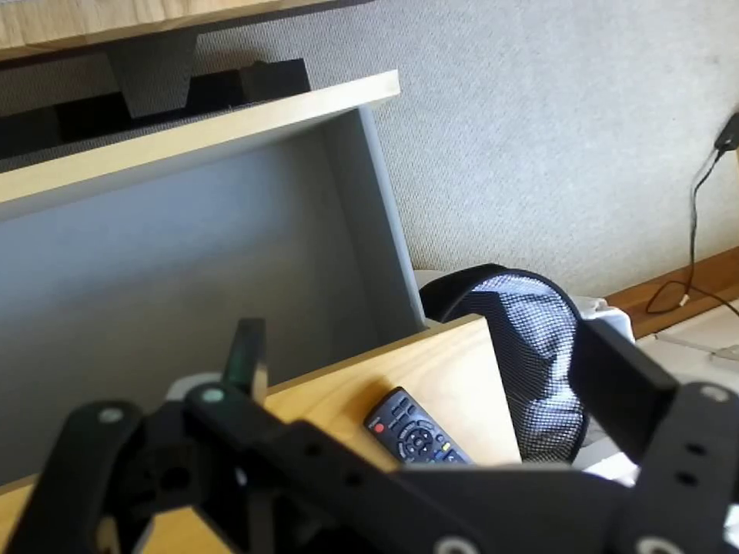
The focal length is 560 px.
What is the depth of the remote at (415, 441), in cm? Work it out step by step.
True size: about 5.0 cm
Edges: (397, 459), (436, 422)
Size in the image = sqrt((436 - 397)^2 + (459 - 422)^2) = 54 px
Distance from the camera = focal length * true size / size in the image = 560 * 5.0 / 54 = 51.9 cm
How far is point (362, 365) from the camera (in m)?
0.521
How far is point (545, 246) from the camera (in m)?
1.371
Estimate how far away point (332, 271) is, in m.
0.751
